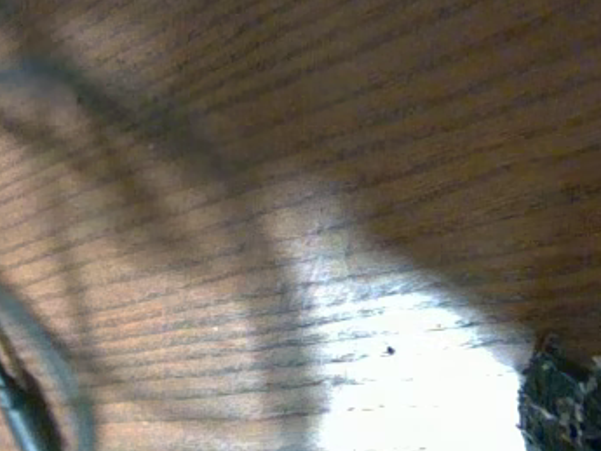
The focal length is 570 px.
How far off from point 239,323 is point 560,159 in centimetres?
6.6

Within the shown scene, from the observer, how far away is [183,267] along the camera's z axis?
119 millimetres

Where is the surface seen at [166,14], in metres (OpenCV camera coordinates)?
(-0.025, -0.040, 0.104)

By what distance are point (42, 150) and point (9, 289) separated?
4.1 cm

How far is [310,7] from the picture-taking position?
3.74 inches

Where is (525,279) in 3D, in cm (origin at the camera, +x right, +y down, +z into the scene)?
(3.6, 0.9, 9.6)

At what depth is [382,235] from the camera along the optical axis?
10.2cm

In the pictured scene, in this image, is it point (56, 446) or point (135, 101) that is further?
point (56, 446)

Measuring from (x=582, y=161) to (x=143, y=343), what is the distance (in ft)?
0.313

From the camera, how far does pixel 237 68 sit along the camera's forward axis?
102 mm

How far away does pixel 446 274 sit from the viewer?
100 millimetres

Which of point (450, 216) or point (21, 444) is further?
point (21, 444)

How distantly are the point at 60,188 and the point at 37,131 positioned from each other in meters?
0.014

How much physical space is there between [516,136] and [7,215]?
11.4 centimetres

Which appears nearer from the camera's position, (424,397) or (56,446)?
(424,397)

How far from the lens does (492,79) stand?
0.293 ft

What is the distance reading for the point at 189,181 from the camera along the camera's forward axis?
4.43 inches

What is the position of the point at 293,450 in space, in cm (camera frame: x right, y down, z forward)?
(-0.2, 4.8, 12.2)

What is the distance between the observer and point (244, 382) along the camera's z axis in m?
0.121

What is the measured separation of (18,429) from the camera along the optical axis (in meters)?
0.154

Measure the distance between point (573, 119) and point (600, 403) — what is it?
4.0cm
